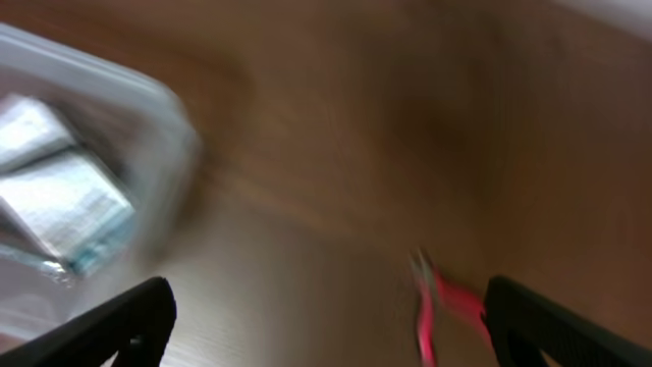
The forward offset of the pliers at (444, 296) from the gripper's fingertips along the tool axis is 18.2 cm.
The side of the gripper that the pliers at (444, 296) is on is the right.
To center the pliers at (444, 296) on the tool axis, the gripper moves 12.1 cm to the right and 17.0 cm down.
